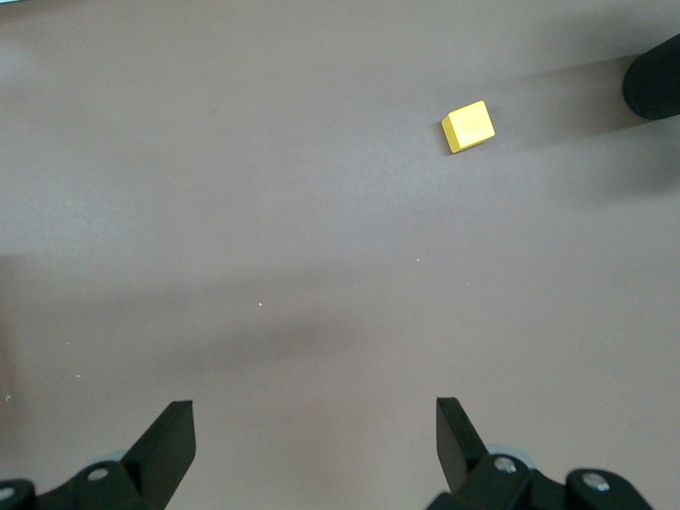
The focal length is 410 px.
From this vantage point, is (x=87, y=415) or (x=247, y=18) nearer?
(x=247, y=18)

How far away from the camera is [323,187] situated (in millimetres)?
603

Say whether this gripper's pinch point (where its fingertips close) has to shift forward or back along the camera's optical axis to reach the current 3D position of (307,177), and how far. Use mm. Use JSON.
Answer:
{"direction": "forward", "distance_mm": 438}

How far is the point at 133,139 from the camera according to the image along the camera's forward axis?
60.2cm

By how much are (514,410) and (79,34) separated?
0.86 meters

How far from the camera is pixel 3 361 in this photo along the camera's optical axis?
0.65 metres

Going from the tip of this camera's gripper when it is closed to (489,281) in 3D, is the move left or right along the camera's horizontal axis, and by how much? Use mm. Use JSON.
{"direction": "right", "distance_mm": 229}

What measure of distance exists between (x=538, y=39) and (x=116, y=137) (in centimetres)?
62.3

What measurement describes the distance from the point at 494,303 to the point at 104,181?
61.1 centimetres

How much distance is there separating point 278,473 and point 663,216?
70.3 centimetres

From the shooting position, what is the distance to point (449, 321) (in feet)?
2.03

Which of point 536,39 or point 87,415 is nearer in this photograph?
point 536,39

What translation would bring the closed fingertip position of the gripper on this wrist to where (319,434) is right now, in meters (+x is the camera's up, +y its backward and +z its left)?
(-0.220, -0.481, 0.026)

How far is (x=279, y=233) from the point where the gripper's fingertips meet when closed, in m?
0.47

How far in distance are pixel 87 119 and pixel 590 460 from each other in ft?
3.04

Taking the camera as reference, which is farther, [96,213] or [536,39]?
[96,213]

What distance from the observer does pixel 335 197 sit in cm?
60.4

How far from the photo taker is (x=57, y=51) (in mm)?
591

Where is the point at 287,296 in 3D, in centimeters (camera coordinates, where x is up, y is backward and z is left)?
(-6.1, -62.2, 8.3)

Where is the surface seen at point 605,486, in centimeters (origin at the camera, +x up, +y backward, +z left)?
(-5.3, -9.4, -6.0)

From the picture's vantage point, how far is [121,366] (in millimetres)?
641

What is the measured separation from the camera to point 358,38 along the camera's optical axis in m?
0.58

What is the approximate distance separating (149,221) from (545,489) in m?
0.63

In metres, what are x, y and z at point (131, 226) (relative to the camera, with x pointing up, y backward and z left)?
(0.045, -0.616, 0.319)

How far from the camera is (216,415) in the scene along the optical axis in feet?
2.12
